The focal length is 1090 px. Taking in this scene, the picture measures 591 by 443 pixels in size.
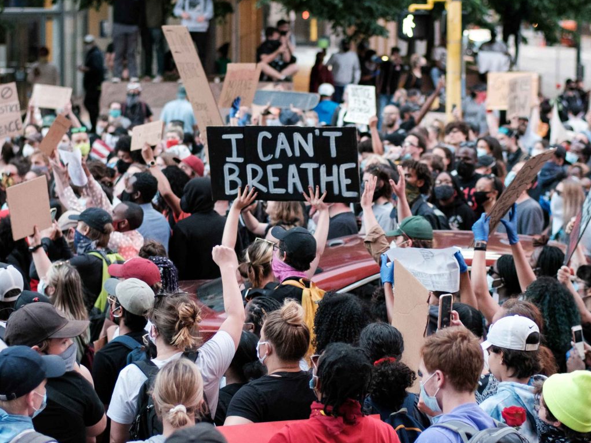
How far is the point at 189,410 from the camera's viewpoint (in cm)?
430

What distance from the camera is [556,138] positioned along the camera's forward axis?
1517 centimetres

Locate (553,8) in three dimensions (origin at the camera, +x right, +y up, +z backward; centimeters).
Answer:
(603, 497, -2544)

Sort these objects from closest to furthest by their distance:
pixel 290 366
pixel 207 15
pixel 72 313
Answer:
pixel 290 366 < pixel 72 313 < pixel 207 15

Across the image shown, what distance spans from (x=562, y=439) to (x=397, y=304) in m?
1.17

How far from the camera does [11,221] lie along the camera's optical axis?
7162 mm

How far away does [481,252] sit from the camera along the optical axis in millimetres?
6253

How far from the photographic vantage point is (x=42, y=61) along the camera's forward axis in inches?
982

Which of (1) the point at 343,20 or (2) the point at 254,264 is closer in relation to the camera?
(2) the point at 254,264

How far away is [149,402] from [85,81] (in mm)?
17021

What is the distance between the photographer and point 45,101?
13.6 meters

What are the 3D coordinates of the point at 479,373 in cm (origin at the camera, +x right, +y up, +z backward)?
(75, -62, -443)

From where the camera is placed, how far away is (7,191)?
7.03m

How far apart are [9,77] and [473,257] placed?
768 inches

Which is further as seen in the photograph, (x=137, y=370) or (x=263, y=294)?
(x=263, y=294)

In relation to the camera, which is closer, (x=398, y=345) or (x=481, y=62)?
(x=398, y=345)

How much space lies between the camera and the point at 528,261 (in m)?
7.08

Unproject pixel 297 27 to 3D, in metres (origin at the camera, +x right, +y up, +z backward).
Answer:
(0.09, 7.80, -43.71)

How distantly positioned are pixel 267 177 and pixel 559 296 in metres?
1.96

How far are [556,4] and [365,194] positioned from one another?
19.7 meters

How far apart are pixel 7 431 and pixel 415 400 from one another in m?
1.79

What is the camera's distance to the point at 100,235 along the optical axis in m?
7.20

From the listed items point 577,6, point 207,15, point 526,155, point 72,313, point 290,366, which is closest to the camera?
point 290,366
